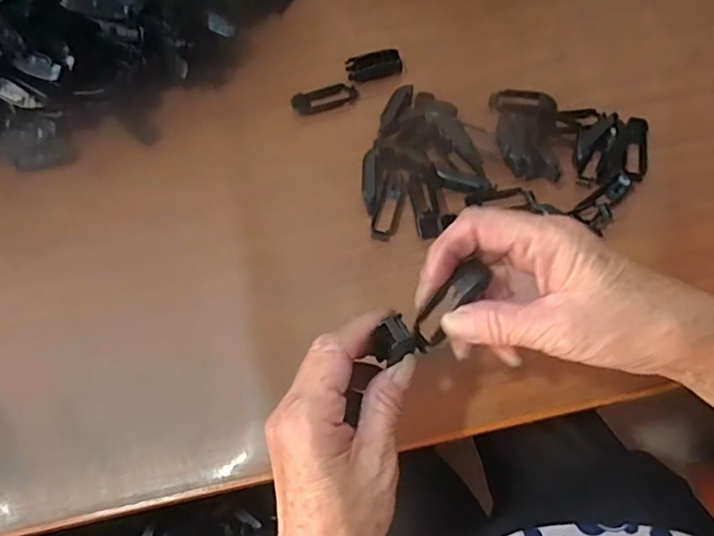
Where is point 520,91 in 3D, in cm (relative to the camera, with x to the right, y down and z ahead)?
(13.9, -15.1, 48.3)

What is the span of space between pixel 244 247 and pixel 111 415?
155 mm

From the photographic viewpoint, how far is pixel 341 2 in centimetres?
55.4

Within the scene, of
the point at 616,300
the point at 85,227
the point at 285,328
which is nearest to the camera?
the point at 616,300

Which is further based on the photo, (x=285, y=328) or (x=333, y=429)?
(x=285, y=328)

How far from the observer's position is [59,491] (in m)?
0.383

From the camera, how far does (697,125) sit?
1.544 feet

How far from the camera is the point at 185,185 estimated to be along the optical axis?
18.75 inches

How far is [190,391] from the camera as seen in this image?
0.409 m

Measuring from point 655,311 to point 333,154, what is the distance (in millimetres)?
297

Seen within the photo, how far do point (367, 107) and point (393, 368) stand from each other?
10.99 inches

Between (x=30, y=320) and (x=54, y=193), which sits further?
(x=54, y=193)

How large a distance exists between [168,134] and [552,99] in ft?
1.091

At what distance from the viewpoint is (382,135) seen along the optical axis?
471mm

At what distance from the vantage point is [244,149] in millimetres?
485

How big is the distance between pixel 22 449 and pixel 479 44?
49.3 cm

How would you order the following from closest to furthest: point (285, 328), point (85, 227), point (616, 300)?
point (616, 300) < point (285, 328) < point (85, 227)

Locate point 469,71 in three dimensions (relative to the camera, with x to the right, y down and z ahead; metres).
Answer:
(0.099, -0.174, 0.501)

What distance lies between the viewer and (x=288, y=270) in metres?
0.433

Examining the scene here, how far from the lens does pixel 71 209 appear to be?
1.540 feet

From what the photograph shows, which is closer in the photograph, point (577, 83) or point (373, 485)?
point (373, 485)

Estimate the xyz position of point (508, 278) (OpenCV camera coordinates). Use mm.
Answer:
(79, 5, 297)

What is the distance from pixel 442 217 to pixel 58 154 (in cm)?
32.8
